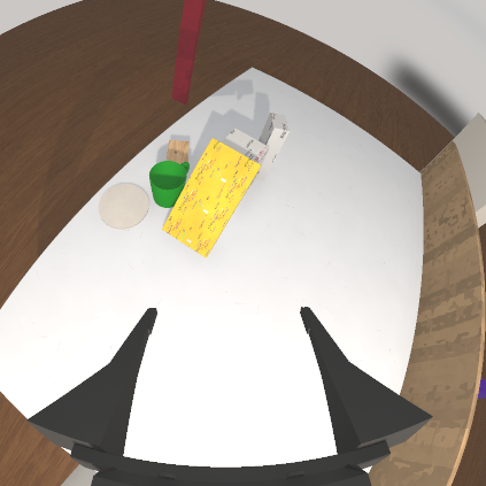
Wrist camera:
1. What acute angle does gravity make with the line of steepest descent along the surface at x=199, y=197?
around 47 deg
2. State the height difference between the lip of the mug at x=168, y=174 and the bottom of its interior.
around 0.064 m
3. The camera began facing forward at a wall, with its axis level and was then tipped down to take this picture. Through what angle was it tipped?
around 61 deg
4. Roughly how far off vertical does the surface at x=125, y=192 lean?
around 90 deg
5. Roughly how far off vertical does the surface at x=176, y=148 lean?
around 90 deg
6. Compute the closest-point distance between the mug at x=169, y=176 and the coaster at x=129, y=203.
around 0.011 m
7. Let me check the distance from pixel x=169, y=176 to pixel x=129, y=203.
around 0.098 m
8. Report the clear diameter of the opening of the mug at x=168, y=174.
around 0.068 m
